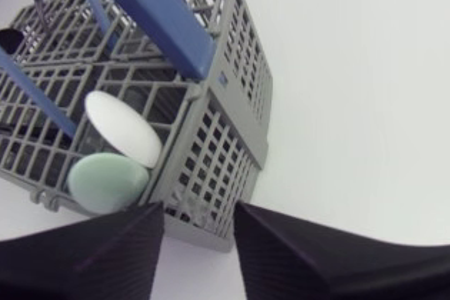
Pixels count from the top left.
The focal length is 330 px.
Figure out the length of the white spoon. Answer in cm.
3.5 cm
